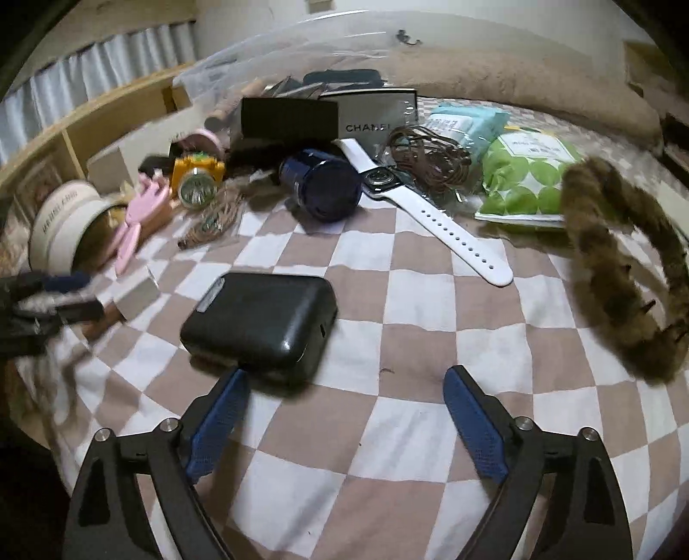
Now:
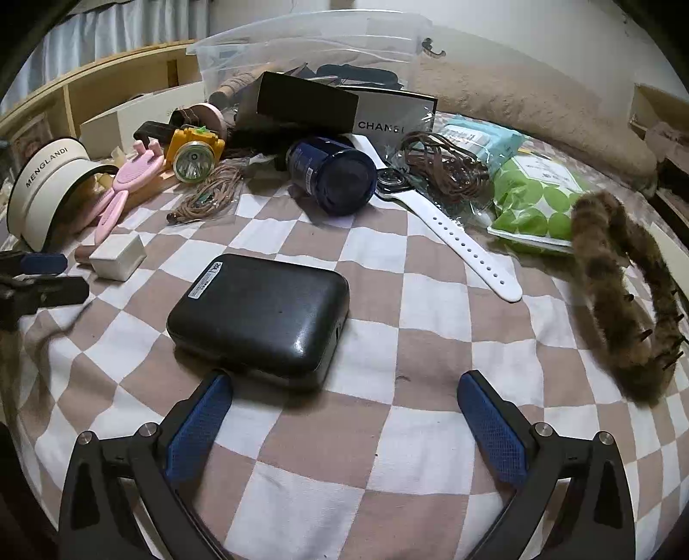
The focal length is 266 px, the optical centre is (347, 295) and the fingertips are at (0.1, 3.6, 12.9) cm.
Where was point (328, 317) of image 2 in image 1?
[310, 318]
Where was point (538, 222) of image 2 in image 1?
[527, 199]
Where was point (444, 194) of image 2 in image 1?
[430, 186]
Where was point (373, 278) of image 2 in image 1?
[360, 279]
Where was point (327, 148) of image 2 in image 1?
[310, 161]
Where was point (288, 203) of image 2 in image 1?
[285, 217]
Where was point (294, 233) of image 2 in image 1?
[290, 245]
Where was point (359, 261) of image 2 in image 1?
[348, 264]
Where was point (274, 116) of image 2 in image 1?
[261, 137]
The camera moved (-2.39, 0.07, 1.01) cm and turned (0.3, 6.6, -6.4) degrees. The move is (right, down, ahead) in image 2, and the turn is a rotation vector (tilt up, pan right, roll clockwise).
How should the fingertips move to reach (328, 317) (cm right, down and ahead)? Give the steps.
Match in image 1: (310, 318)
Lens distortion: small
With the camera's turn undone = (310, 318) rotated by (-0.3, -6.6, 6.4) degrees = (276, 314)
Disparity in x = 276 - 328 = -52 px
Pixels from centre = 276 - 347 = -71 px
Depth = (focal length * move right - pixels from centre * move ahead) / disparity = (266 * (-2.39) - (-71) * 1.01) / (-52) = (-635.74 - (-71.71)) / (-52) = -564.03 / (-52) = 10.8 cm
Right of the camera = (x - centre x) * depth / focal length = (328 - 347) * 10.8 / 266 = -0.8 cm
Down from the camera = (y - centre y) * depth / focal length = (317 - 295) * 10.8 / 266 = 0.9 cm
From the fingertips = (right, down, depth) - fingertips = (-0.8, 0.9, 10.8) - (0.1, 3.6, 12.9) = (-0.9, -2.7, -2.1) cm
Between the fingers? no
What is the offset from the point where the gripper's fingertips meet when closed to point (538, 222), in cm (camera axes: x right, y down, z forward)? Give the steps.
Match in image 1: (527, 199)
Lens distortion: too large to triangulate
Depth by eye: about 15.5 cm
Right of the camera: about 14.3 cm
Down from the camera: about -5.5 cm
From the fingertips = (right, down, depth) - fingertips = (14.3, -5.5, 15.5) - (0.1, 3.6, 12.9) = (14.2, -9.1, 2.6) cm
Between the fingers? no
